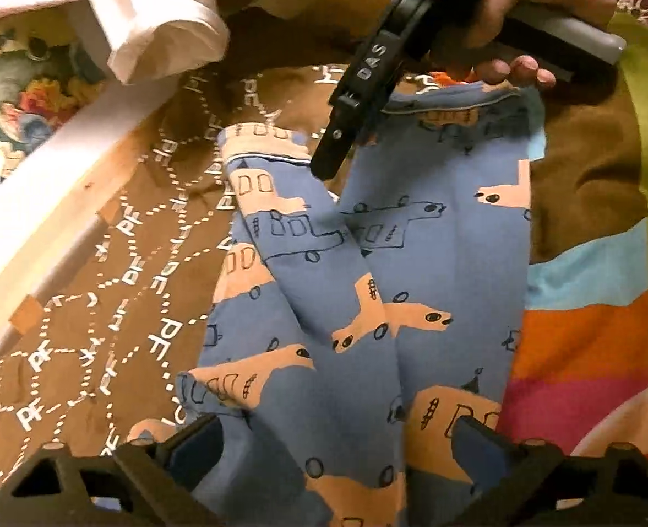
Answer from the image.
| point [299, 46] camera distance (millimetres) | 449 |
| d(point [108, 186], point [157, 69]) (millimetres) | 172 |
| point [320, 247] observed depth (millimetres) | 260 |
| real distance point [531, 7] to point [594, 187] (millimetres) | 114 |
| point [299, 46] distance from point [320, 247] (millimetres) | 321 |
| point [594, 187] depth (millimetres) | 194 |
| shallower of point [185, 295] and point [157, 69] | point [185, 295] |
